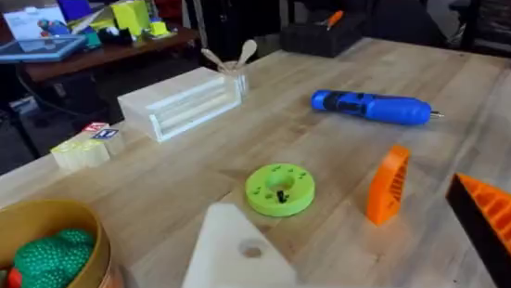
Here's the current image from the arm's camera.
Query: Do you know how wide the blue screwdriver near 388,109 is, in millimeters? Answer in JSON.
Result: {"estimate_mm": 41}
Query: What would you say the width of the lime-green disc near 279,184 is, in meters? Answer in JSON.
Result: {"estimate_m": 0.086}
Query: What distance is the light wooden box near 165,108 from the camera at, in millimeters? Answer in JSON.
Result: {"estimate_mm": 571}
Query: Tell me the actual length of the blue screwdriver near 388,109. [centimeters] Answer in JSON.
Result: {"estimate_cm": 23.2}
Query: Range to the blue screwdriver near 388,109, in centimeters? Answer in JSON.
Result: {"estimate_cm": 55.6}
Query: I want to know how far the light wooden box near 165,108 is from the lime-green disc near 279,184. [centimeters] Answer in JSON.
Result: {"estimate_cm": 26.2}
